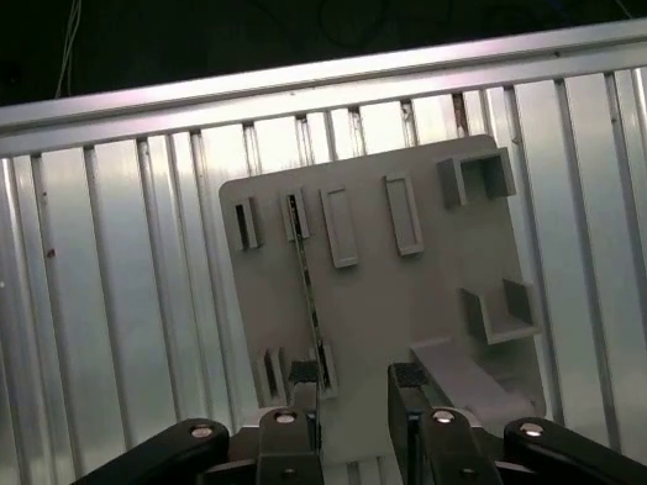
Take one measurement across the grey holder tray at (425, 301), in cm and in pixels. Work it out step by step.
True size: about 20.6 cm
Edge pixels: (244, 330), (519, 275)
Size in the image = sqrt((519 - 244)^2 + (330 - 275)^2) = 280 px
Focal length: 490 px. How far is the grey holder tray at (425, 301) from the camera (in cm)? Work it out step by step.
Depth = focal length * true size / size in the image = 490 * 20.6 / 280 = 36.0 cm
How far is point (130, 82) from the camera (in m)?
1.178
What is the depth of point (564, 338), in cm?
36.6
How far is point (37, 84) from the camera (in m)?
1.177
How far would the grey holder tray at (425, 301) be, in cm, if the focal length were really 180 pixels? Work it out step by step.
Depth = focal length * true size / size in the image = 180 * 20.6 / 280 = 13.2 cm
